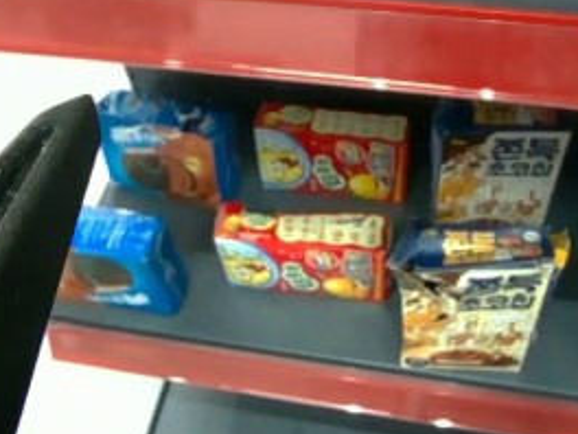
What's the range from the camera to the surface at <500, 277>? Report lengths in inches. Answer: 19.4 inches
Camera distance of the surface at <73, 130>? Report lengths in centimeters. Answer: 11.5 centimeters
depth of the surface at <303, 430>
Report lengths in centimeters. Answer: 93.1 centimeters
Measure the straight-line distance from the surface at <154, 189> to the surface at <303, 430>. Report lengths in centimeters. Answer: 39.9 centimeters
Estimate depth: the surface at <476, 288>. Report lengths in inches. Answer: 19.8 inches
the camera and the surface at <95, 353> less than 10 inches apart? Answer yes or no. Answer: no
